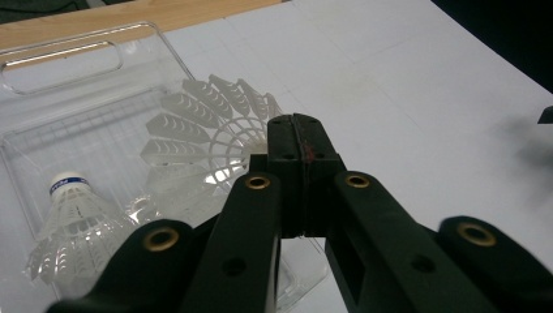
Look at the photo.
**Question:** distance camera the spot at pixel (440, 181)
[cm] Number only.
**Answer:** 32.6

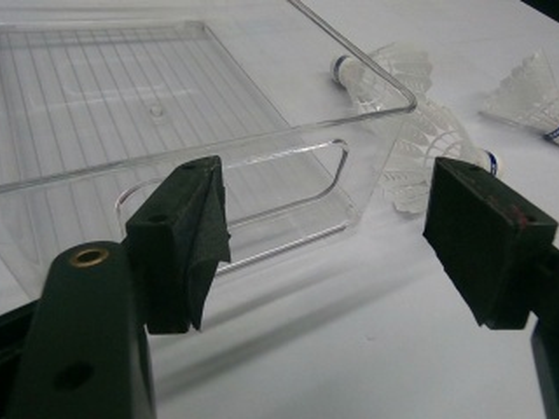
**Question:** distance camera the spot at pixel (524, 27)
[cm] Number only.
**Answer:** 50.1

